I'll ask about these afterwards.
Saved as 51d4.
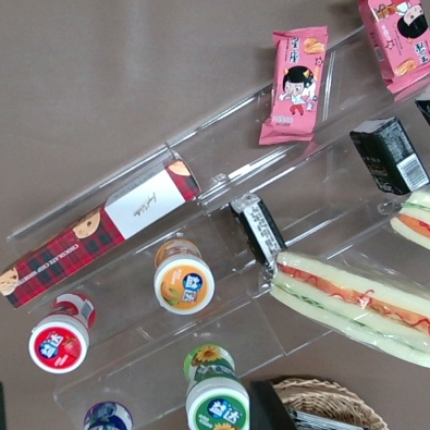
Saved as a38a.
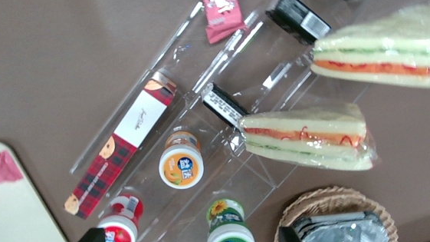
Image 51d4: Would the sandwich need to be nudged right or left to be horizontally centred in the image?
left
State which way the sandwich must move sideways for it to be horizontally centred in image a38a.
left
